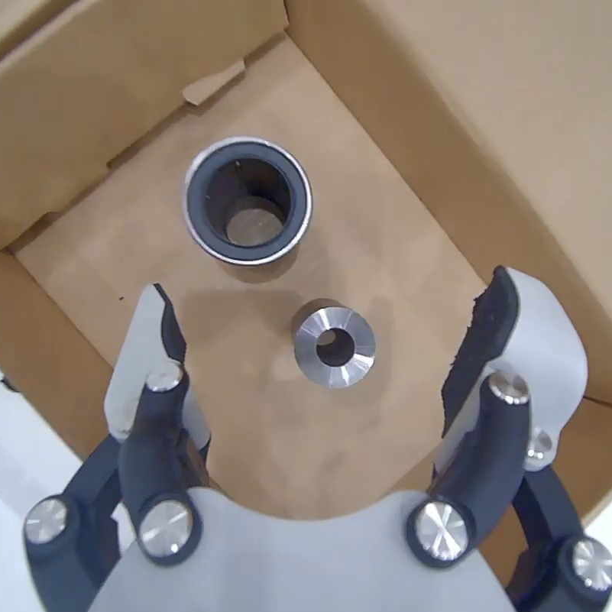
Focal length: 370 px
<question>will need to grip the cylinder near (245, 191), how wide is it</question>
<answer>Approximately 4.9 centimetres.</answer>
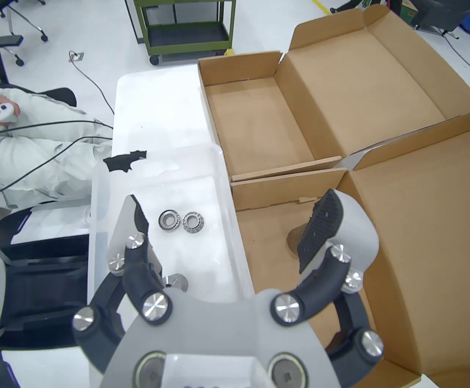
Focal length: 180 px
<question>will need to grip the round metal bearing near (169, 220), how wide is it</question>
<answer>Approximately 3.7 centimetres.</answer>
